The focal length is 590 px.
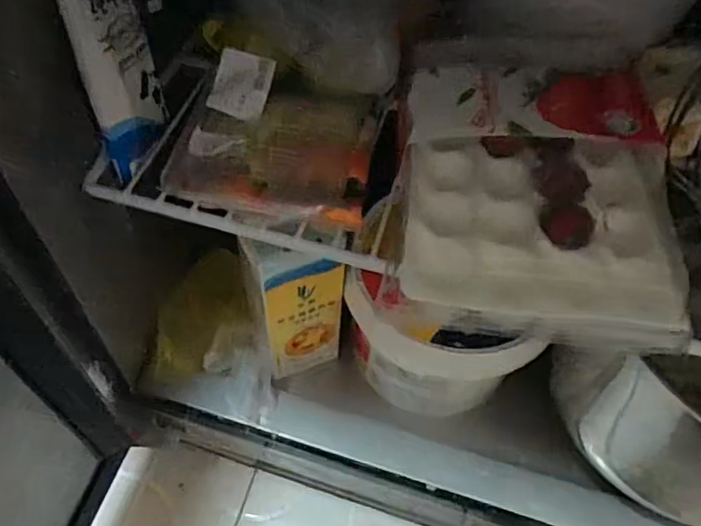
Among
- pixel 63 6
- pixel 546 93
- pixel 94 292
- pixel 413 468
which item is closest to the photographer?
pixel 63 6

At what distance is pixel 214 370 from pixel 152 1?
0.328 meters

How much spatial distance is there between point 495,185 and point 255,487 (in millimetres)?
513

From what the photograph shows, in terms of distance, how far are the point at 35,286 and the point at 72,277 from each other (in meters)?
0.042

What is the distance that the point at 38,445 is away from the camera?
402 mm

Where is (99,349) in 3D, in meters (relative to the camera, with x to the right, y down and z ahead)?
(-0.205, 0.071, 0.467)

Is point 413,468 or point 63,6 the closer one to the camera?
point 63,6

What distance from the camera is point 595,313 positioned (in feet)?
1.077

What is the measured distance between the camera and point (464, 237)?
0.346 meters

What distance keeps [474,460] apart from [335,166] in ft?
1.025

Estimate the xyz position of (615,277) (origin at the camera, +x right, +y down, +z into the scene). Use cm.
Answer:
(14.2, 0.8, 33.4)

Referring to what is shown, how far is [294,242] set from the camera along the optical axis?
0.381 m

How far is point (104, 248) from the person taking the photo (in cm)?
44.2

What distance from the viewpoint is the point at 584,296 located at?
330 mm

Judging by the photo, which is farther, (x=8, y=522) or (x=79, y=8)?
(x=8, y=522)

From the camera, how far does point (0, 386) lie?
0.337 meters

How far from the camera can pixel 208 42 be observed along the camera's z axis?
1.478ft

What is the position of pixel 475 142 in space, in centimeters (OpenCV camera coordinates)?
(7.9, -7.7, 38.6)

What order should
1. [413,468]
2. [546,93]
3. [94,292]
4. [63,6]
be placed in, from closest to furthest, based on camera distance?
[63,6]
[546,93]
[94,292]
[413,468]

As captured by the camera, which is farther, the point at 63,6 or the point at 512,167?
the point at 512,167

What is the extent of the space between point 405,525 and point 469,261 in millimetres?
478

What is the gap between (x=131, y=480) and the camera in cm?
69.7

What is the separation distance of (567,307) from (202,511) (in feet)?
1.797
